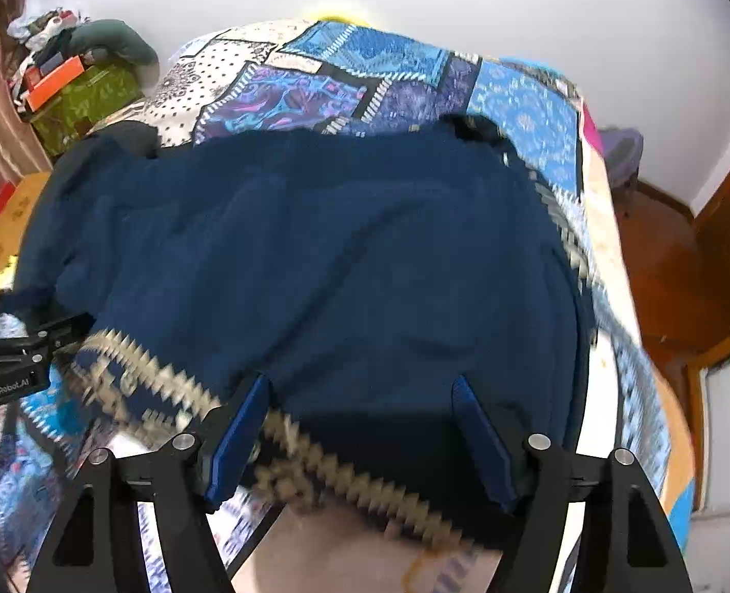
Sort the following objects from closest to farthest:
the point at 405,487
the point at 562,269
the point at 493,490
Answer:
1. the point at 493,490
2. the point at 405,487
3. the point at 562,269

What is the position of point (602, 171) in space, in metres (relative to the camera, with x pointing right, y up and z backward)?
(0.412, 0.217, -0.403)

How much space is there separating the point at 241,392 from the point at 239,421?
0.014 metres

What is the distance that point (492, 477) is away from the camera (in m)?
0.070

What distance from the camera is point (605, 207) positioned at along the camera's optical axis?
1.237 ft

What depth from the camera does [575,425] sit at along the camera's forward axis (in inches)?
3.94

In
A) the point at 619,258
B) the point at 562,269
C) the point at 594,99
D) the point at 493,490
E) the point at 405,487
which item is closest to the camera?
the point at 493,490

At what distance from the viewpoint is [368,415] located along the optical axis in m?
0.109

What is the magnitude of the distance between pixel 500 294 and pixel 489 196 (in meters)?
0.058

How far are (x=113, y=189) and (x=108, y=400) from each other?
174mm

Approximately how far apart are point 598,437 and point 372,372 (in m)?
0.122

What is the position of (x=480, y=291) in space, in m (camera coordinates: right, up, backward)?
(0.048, 0.002, -0.125)

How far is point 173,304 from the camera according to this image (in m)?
0.127

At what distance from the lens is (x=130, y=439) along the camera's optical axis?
0.485 feet

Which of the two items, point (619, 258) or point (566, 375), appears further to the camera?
point (619, 258)

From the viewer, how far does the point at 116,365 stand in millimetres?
119

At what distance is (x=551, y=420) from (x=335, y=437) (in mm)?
82

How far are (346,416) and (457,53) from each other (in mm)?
538

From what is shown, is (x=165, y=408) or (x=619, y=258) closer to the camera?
(x=165, y=408)

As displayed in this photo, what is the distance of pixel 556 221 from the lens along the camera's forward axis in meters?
0.145

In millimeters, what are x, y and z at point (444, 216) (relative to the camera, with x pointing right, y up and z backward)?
(37, 38, -143)

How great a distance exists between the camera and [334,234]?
13.9 centimetres

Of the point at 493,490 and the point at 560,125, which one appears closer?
the point at 493,490
